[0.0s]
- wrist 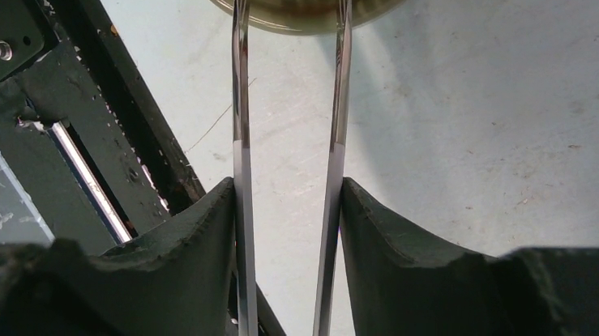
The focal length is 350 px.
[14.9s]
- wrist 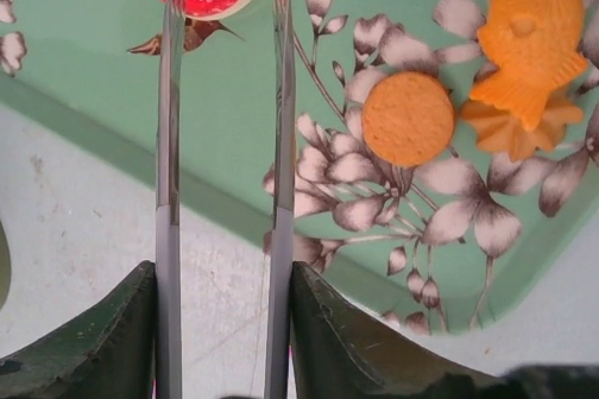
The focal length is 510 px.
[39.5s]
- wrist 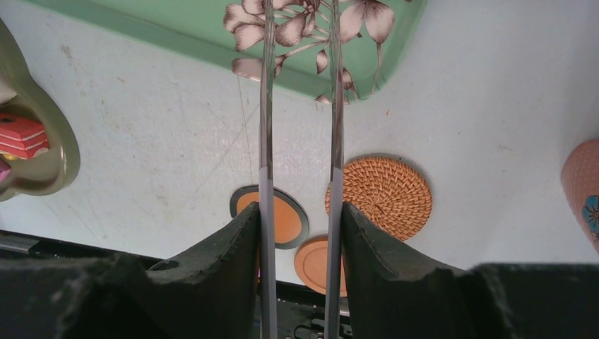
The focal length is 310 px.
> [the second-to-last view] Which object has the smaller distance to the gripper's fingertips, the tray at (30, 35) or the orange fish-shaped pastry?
The orange fish-shaped pastry.
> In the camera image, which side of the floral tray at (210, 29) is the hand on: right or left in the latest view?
Right.
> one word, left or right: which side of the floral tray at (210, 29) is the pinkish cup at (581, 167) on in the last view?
Right.
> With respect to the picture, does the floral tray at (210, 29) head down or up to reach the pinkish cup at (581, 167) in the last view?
Down.
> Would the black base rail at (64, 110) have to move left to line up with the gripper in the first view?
Nope.
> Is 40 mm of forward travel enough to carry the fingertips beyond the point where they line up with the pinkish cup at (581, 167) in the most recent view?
Nope.
